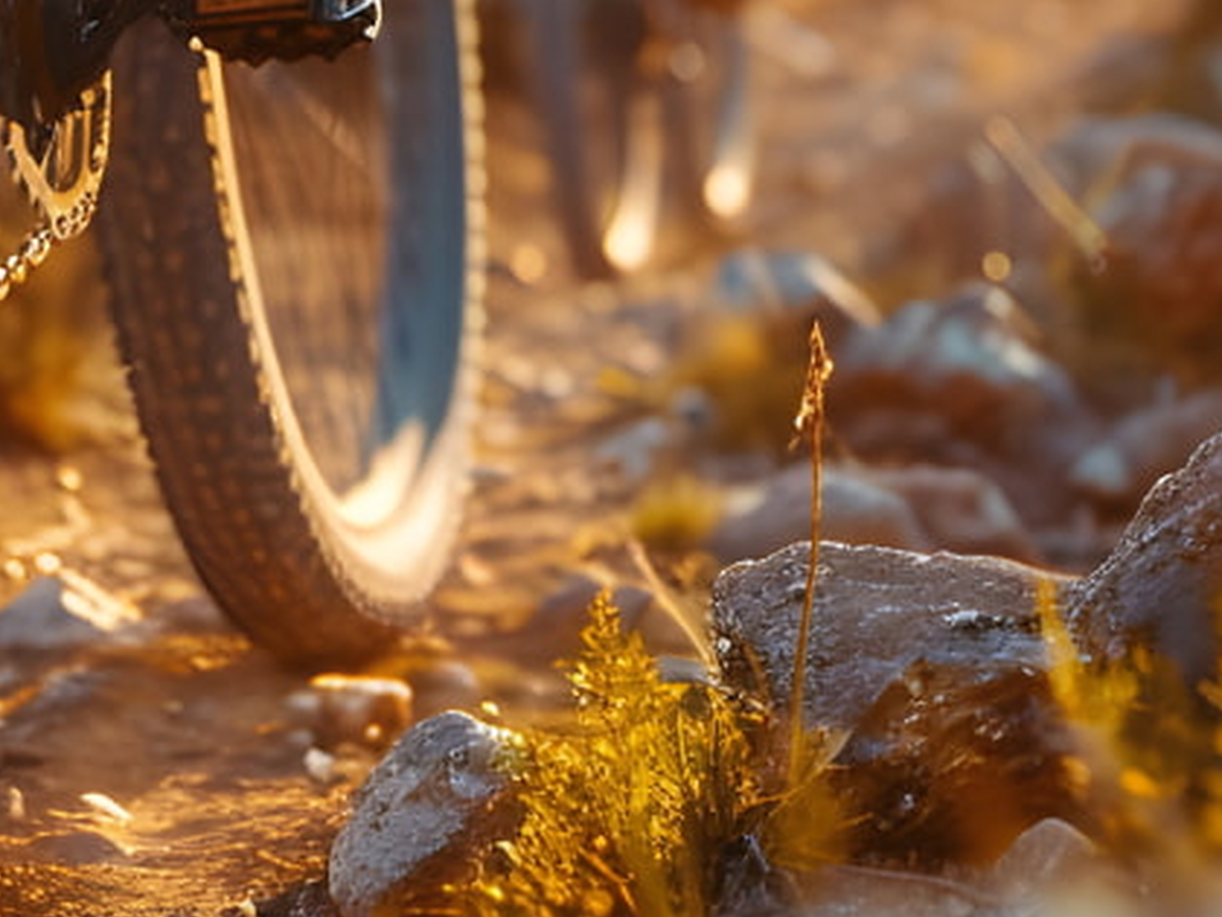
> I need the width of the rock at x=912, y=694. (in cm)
22.1 cm
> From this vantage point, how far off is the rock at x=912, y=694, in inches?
73.1 in
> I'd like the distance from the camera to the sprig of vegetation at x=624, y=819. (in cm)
176.7 cm
